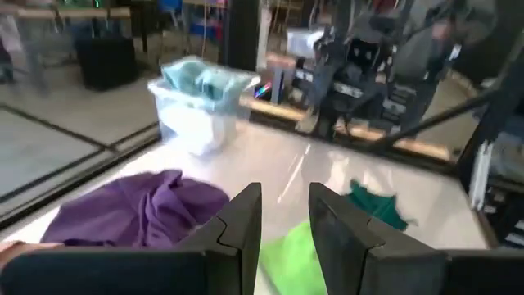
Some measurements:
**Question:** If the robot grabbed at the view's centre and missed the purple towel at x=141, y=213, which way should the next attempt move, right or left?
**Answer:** left

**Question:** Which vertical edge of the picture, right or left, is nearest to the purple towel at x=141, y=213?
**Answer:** left

